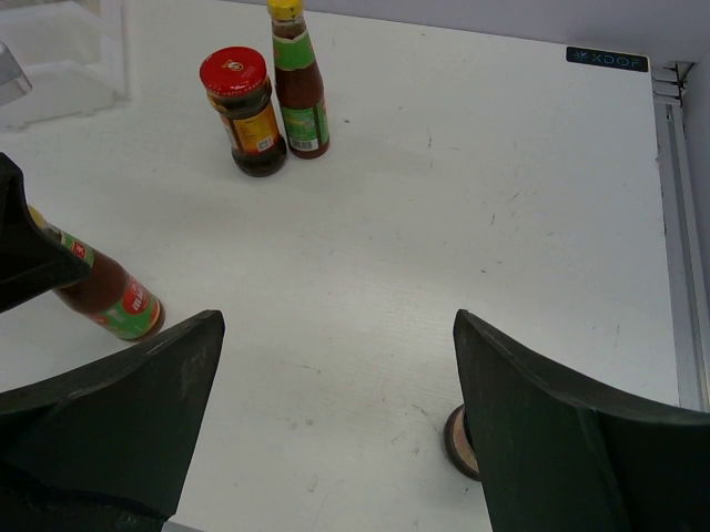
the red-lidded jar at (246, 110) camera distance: 43.9 cm.
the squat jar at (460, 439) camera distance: 33.8 cm.
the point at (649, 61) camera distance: 60.4 cm.
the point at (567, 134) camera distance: 54.8 cm.
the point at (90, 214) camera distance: 51.6 cm.
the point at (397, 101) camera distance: 58.2 cm.
